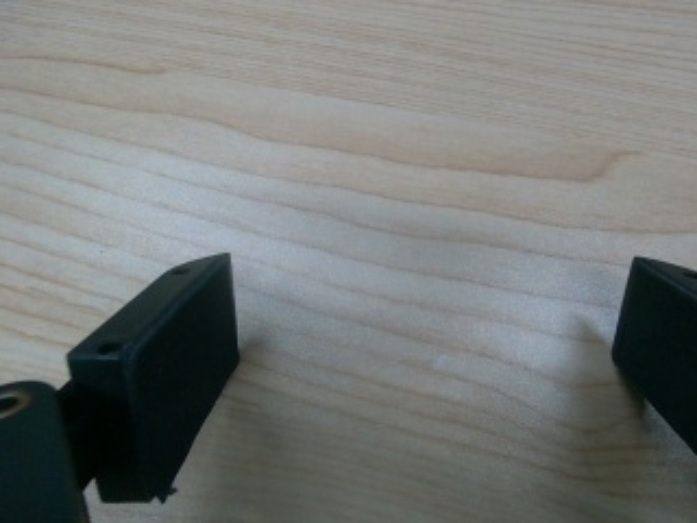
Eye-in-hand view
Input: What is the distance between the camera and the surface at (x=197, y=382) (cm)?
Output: 8.4 centimeters
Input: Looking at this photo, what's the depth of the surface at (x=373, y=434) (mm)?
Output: 119 millimeters
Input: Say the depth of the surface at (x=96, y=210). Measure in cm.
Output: 14.5 centimeters
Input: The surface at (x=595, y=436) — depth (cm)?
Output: 11.3 centimeters
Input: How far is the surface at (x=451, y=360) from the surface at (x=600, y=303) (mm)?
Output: 43 millimeters
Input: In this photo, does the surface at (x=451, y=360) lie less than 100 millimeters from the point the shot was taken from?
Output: Nope
